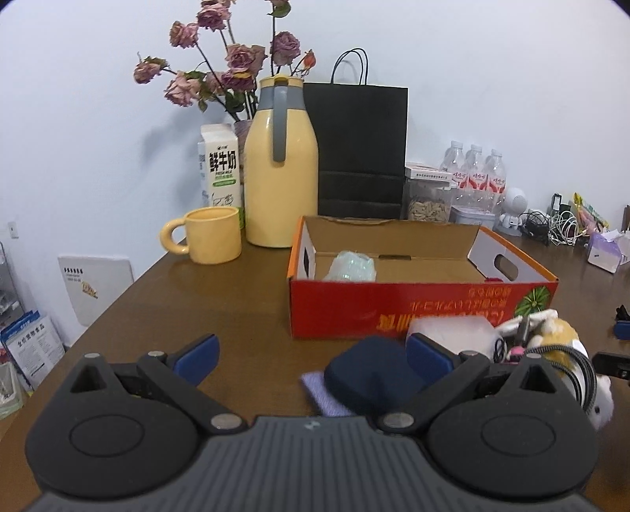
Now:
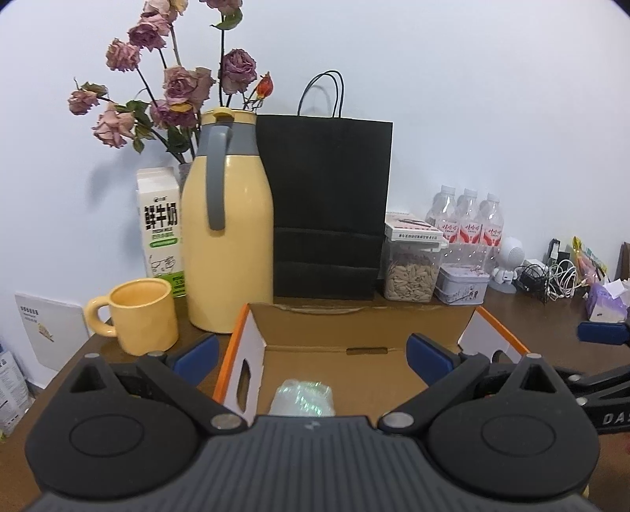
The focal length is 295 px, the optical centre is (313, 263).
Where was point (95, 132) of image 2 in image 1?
[168, 94]
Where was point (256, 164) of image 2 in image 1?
[305, 117]
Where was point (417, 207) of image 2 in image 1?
[432, 160]
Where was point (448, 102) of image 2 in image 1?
[454, 73]
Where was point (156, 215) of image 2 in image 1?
[219, 160]
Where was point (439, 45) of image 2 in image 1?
[445, 26]
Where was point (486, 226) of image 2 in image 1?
[491, 176]
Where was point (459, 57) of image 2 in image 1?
[462, 35]
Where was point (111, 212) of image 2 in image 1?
[165, 169]
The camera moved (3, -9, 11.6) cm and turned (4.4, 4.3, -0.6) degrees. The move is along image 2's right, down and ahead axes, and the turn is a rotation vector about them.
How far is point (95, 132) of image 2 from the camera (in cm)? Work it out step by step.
In image 1: (168, 94)
Lens distortion: too large to triangulate
Estimated depth ≈ 32.3 cm
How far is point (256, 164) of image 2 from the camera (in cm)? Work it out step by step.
In image 1: (305, 117)
Lens distortion: too large to triangulate
Estimated depth ≈ 38.2 cm
